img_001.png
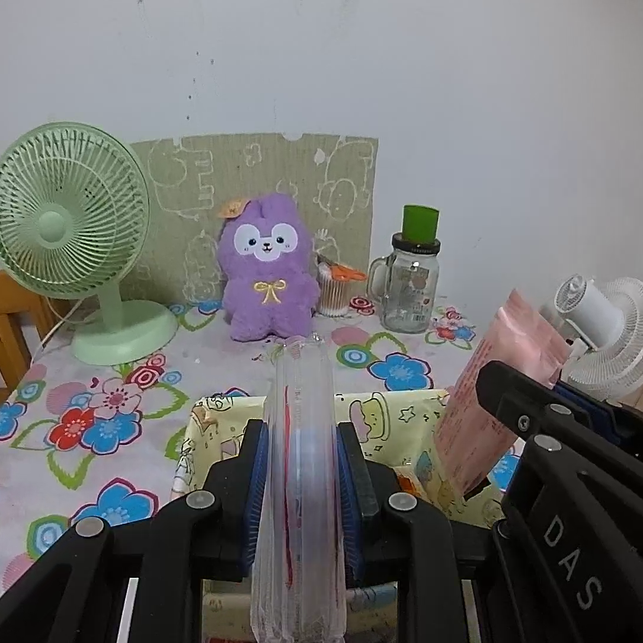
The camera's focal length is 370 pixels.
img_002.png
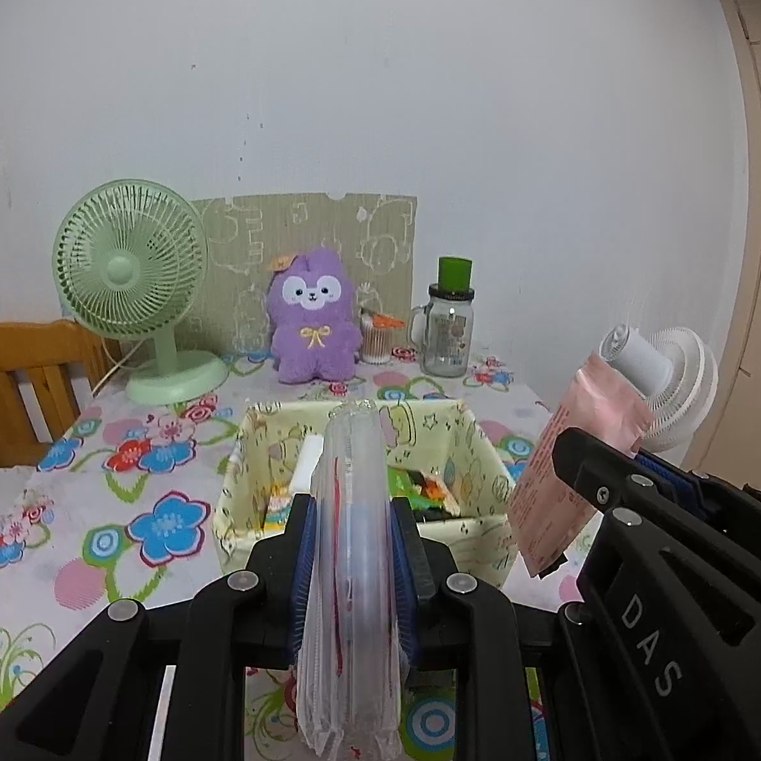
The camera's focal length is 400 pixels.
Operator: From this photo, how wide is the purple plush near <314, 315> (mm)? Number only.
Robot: 125
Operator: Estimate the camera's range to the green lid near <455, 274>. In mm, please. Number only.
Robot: 550
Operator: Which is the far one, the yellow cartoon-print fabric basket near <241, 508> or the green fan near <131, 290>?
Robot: green fan
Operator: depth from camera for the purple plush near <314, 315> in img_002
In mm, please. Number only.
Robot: 575
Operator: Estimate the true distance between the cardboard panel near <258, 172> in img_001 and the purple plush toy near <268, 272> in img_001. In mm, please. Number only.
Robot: 178
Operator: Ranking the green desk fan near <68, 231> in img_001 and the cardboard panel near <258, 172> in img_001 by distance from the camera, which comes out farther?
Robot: cardboard panel
